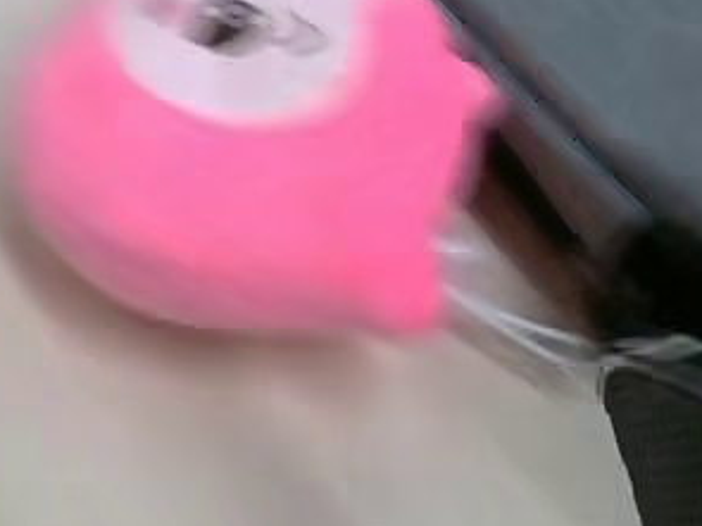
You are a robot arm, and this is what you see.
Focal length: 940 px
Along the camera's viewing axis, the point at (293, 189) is 6.0 inches out.
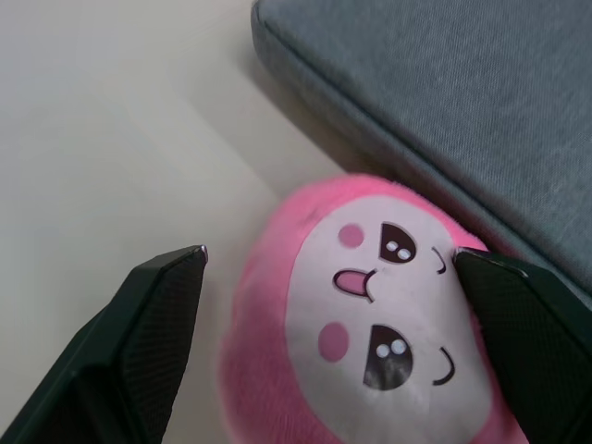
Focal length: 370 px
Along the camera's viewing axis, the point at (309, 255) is 3.6 inches out.
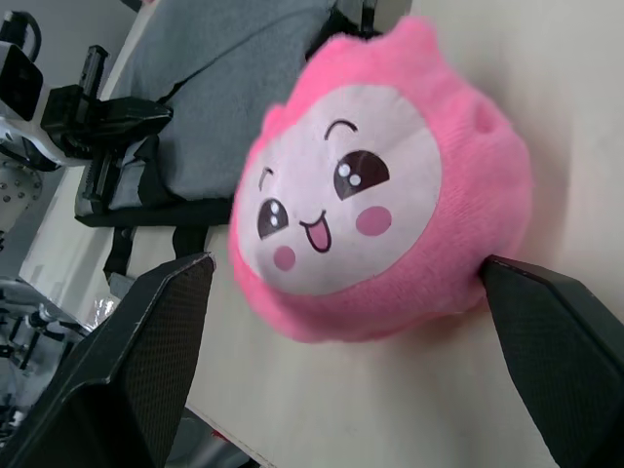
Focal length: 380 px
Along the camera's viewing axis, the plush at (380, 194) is 3.7 inches out.
